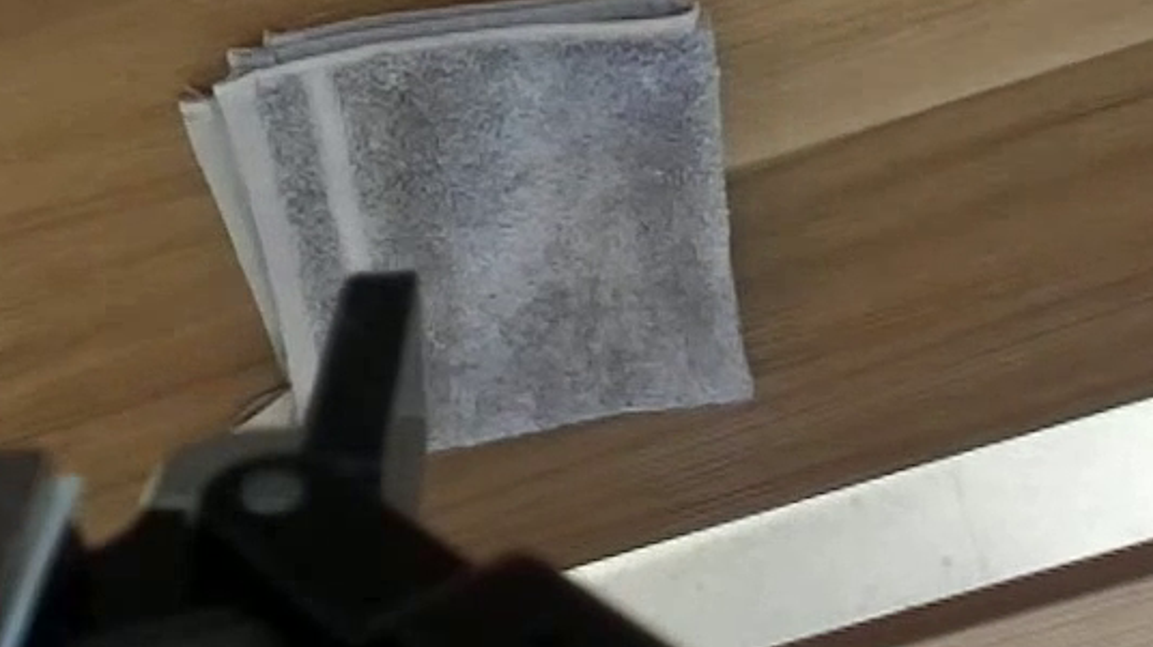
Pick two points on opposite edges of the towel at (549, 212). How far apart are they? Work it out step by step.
Actual size: about 17.3 cm
Endpoints: (241, 261), (726, 184)
Apparent size = sqrt((726 - 241)^2 + (261 - 184)^2) = 491 px
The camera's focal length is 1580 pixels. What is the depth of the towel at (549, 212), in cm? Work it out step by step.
Depth = focal length * actual size / apparent size = 1580 * 17.3 / 491 = 55.7 cm
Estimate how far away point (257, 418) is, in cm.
61.3
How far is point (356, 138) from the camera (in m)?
0.52
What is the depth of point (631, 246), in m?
0.54
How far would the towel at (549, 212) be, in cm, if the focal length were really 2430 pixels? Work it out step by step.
Depth = focal length * actual size / apparent size = 2430 * 17.3 / 491 = 85.6 cm
